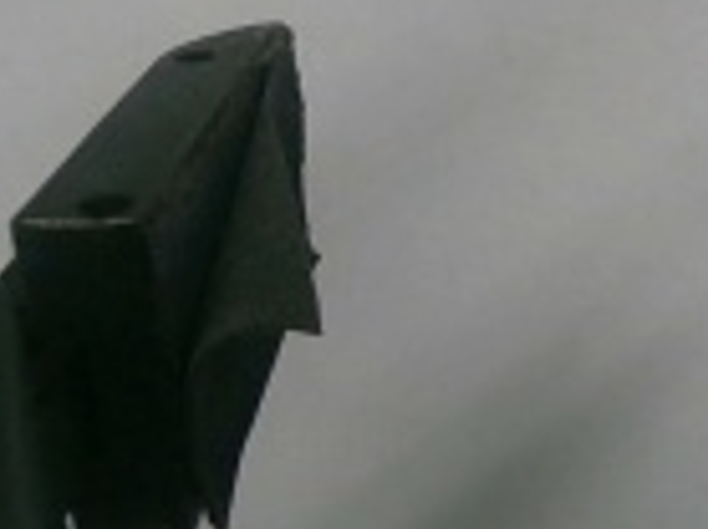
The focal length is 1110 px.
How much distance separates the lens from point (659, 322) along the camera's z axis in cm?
14.5

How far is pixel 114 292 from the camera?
3.10 inches

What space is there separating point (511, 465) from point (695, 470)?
0.024 meters

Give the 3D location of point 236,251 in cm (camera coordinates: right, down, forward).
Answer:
(-0.9, -0.1, 9.2)

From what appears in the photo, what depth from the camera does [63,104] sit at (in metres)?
0.160

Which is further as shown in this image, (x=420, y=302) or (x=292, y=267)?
(x=420, y=302)

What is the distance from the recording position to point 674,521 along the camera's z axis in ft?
0.449

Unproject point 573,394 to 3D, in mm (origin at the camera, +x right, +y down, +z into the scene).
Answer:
(29, 17, 143)

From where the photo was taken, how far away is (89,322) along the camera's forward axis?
80mm

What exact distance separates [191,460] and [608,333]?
0.076 meters

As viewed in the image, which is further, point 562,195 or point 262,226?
point 562,195

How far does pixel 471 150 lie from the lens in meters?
0.154

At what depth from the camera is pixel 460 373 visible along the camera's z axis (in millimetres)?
145

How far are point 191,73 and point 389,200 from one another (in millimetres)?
58

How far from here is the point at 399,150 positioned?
155 millimetres

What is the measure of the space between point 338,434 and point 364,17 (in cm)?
6.0

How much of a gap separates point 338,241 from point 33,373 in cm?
7.4

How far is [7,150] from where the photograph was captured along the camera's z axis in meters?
0.158

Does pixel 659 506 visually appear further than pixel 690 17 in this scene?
No

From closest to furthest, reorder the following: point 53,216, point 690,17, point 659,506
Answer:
point 53,216, point 659,506, point 690,17

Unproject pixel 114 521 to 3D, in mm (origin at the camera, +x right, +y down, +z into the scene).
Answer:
(-17, 19, 87)

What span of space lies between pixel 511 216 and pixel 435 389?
0.026 metres

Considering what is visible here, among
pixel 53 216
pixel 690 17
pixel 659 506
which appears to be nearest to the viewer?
pixel 53 216
